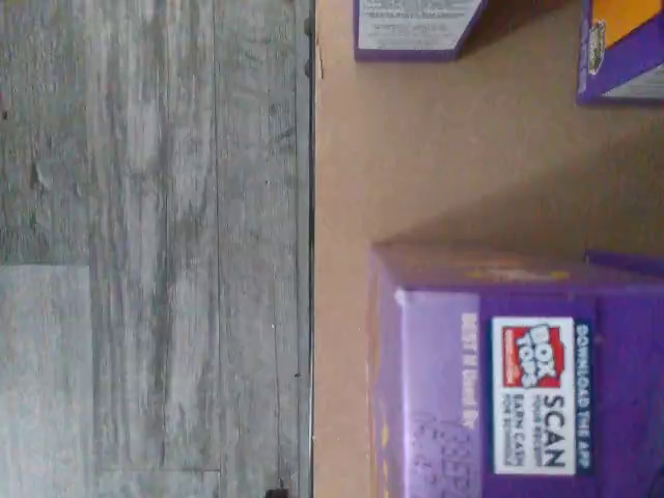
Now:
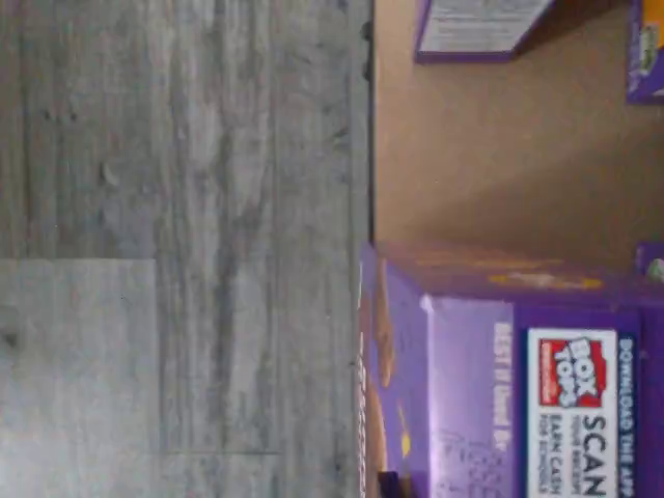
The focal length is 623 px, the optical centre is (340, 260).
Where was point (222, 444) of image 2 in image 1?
[160, 461]
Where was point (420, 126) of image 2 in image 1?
[362, 127]
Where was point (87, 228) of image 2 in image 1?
[18, 232]
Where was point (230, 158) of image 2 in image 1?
[171, 158]
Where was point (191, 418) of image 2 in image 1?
[128, 433]
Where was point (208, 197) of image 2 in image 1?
[146, 200]
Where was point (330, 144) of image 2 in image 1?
[276, 145]
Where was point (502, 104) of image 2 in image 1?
[447, 105]
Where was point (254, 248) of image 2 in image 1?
[196, 254]
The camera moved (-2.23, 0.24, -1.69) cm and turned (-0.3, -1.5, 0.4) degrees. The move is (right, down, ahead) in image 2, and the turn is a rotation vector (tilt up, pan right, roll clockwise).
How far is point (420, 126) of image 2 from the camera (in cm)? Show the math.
In image 1: (362, 127)
Lens distortion: small
Without the rotation = (362, 127) rotated by (0.3, 1.5, -0.4) degrees = (377, 123)
Disparity in x = 377 - 420 = -43 px
Pixels from centre = 377 - 340 = 37 px
Depth = (focal length · move right - pixels from centre · move ahead) / disparity = (623 · (-2.23) - 37 · (-1.69)) / (-43) = (-1389.29 - (-62.53)) / (-43) = -1326.76 / (-43) = 30.9 cm
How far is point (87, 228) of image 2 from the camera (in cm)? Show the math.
In image 1: (18, 232)
Lens distortion: small
Without the rotation = (18, 232) rotated by (0.3, 1.5, -0.4) degrees = (38, 231)
Disparity in x = 38 - 87 = -49 px
Pixels from centre = 38 - 340 = -302 px
Depth = (focal length · move right - pixels from centre · move ahead) / disparity = (623 · (-2.23) - (-302) · (-1.69)) / (-49) = (-1389.29 - 510.38) / (-49) = -1899.67 / (-49) = 38.8 cm
